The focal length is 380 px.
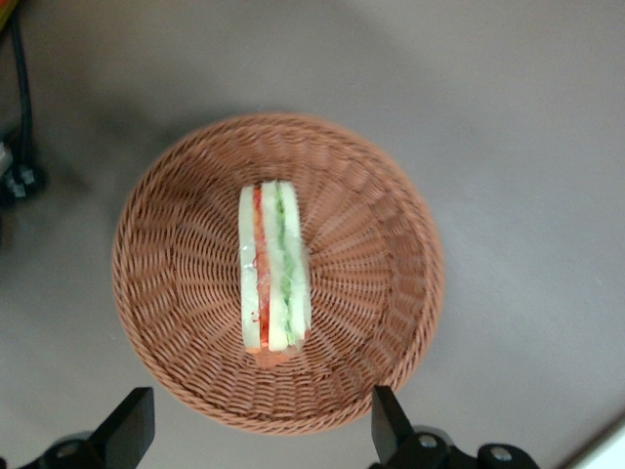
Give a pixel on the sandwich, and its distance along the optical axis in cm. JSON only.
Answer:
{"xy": [273, 267], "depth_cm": 28.6}

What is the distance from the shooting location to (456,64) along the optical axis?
0.340 meters

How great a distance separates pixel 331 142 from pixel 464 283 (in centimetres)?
19.4

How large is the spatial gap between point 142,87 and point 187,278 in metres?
0.183

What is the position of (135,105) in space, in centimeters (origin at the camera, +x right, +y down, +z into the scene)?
(-16.9, -12.6, 35.4)

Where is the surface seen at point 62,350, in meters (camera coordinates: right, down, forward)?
(-0.268, 0.117, 0.398)

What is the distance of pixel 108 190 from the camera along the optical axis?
36.8cm

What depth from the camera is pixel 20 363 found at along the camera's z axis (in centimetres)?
40.1

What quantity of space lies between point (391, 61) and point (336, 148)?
0.106 m

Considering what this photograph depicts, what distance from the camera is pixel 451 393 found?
39.3cm

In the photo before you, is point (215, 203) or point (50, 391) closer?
point (215, 203)

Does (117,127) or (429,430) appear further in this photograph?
(429,430)

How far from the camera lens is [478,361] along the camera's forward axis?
386 mm

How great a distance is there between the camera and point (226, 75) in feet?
1.140

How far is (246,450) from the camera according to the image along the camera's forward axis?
0.412 metres

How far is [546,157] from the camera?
1.148ft

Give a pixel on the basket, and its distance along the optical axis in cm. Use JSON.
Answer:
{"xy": [382, 292], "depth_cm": 36.4}

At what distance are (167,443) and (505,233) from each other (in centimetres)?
41.8

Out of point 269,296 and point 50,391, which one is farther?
point 50,391
